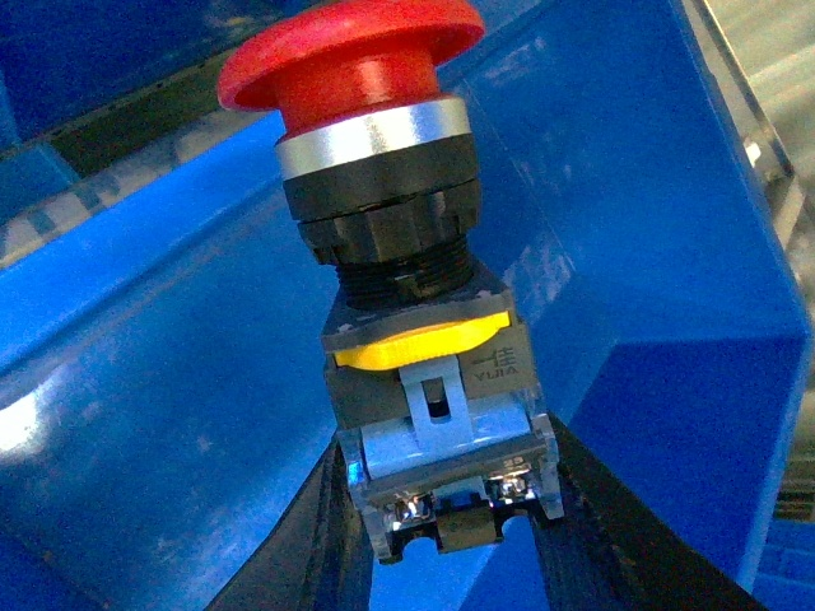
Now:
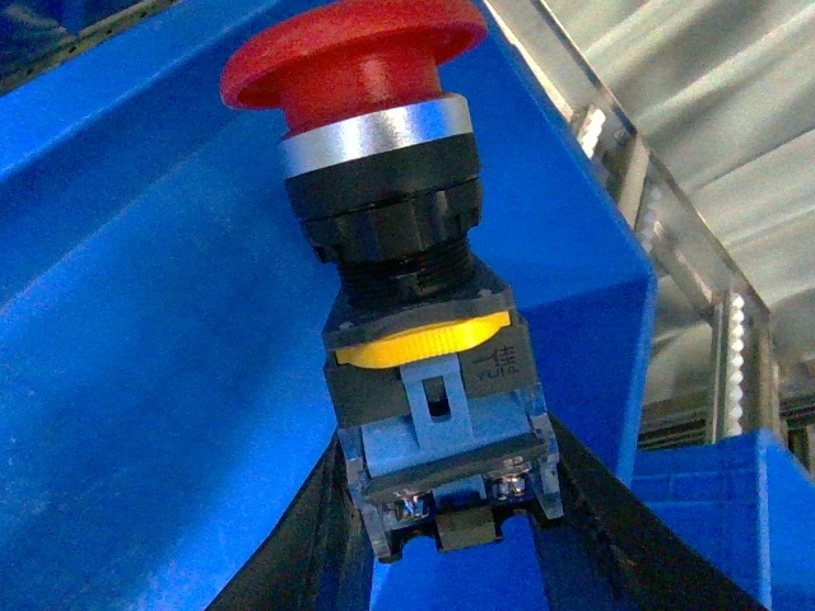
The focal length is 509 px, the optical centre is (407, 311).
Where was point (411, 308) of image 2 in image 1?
moved
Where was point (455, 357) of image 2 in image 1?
moved
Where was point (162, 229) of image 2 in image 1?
hidden
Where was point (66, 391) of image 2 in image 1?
[241, 344]
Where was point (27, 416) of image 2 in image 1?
[209, 360]
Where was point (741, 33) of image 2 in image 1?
out of view
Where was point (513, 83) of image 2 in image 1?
[708, 113]
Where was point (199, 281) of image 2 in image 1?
hidden
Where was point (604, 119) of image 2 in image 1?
[759, 154]
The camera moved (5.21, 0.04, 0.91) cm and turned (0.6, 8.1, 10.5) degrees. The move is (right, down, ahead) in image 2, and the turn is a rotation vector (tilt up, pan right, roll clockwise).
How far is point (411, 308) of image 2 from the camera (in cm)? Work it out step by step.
Same point in image 1: it moved, so can't triangulate
Depth by eye ≈ 7.0 cm
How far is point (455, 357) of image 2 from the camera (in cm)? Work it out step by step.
Same point in image 1: it moved, so can't triangulate
Depth by eye ≈ 7.5 cm
